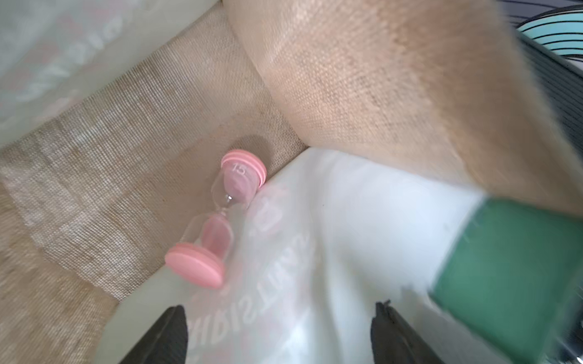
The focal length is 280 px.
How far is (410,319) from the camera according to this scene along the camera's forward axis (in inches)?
4.29

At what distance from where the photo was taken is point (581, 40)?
0.320 meters

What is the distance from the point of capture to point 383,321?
94mm

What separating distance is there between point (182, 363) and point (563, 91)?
35.8cm

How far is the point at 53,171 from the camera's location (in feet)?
0.672

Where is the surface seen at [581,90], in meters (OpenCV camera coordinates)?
(0.262, -0.078, 0.265)

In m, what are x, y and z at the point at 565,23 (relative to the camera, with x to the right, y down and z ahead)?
(0.302, -0.165, 0.318)

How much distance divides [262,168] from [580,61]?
1.289 feet

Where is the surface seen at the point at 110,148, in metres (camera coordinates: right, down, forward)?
(-0.144, -0.025, 0.214)

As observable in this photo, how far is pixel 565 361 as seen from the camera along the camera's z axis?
0.698ft

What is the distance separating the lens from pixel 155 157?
22.6 cm

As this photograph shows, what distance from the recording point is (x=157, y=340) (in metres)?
0.079

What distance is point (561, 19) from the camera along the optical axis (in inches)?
12.52

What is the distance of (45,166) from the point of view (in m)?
0.203
